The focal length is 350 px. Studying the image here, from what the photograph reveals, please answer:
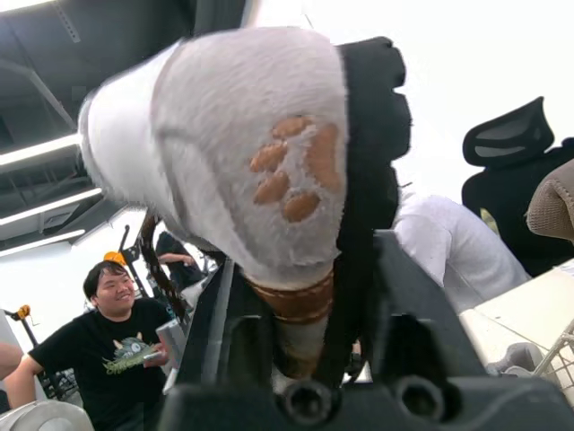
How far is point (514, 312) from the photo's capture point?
61.8 cm

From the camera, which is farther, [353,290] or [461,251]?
[461,251]

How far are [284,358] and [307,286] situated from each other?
0.024 meters

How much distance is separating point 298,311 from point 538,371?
41.9cm

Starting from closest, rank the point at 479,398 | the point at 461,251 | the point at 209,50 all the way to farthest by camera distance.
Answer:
the point at 479,398 → the point at 209,50 → the point at 461,251

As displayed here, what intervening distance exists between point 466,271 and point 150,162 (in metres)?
0.967

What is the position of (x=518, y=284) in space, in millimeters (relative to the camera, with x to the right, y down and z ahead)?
(572, 171, 861)

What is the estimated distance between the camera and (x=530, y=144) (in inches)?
39.69

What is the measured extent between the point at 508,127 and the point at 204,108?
124.1 cm

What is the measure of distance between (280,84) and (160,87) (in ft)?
0.072

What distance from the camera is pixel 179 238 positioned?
7.9 cm

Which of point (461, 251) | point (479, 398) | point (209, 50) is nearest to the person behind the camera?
point (479, 398)

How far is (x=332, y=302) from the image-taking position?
70 mm

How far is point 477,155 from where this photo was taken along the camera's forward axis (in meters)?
1.137

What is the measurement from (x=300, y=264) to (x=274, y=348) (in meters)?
0.025

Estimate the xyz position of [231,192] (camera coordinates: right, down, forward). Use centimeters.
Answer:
(-1.0, -0.4, 6.3)

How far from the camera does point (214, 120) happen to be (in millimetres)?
61

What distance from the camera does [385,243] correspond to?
77mm

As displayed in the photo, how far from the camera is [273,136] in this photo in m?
0.061

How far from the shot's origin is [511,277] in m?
0.863

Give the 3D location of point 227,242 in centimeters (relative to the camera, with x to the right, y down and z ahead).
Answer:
(-1.1, 0.5, 6.5)

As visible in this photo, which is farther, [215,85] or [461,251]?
[461,251]
